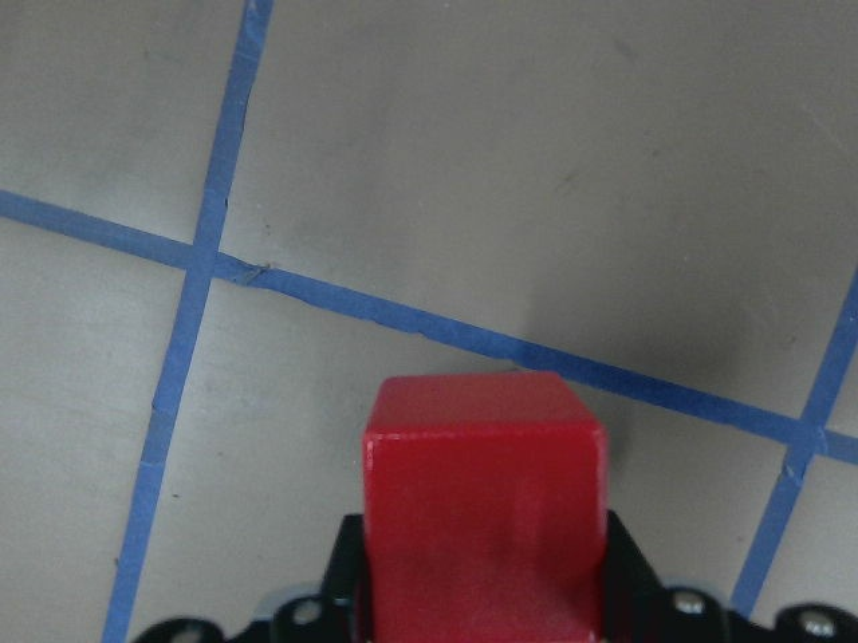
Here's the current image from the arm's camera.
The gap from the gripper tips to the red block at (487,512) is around 2.2 cm.
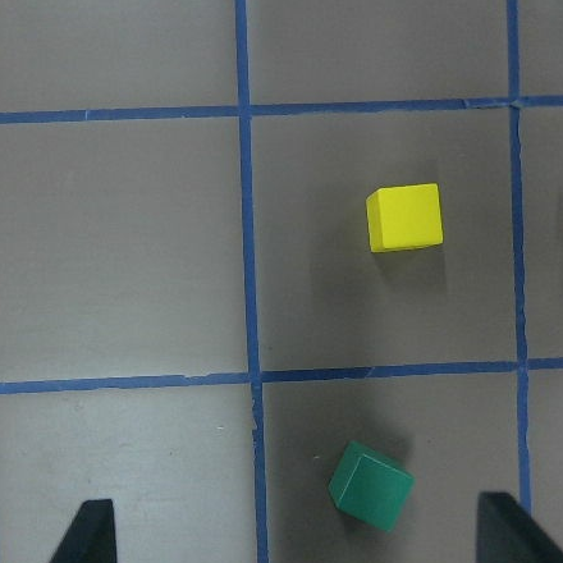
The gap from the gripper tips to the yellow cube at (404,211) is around 36.6 cm.
